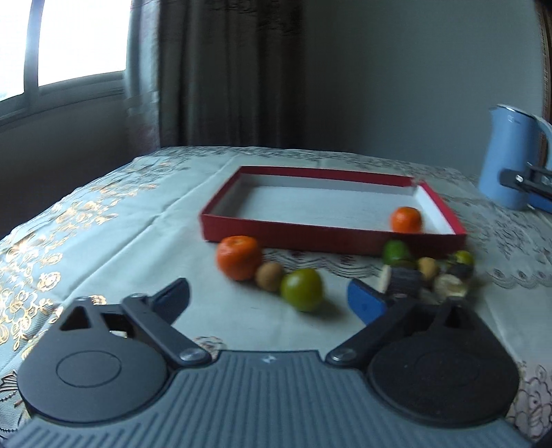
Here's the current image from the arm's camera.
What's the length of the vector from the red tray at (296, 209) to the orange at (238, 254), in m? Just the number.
0.155
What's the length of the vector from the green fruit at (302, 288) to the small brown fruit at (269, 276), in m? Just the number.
0.034
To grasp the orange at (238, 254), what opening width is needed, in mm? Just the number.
41
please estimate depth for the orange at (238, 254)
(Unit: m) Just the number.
0.223
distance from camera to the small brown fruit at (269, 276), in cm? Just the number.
21.3
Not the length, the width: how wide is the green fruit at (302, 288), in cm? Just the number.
3.3
